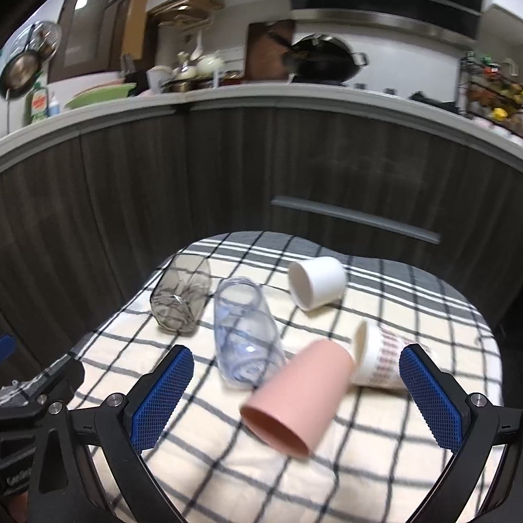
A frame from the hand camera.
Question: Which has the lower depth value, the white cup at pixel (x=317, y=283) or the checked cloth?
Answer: the checked cloth

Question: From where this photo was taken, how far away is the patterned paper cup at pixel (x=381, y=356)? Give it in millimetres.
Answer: 223 mm

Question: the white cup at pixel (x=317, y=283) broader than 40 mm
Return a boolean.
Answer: true

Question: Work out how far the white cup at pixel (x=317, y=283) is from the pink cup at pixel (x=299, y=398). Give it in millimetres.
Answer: 160 mm

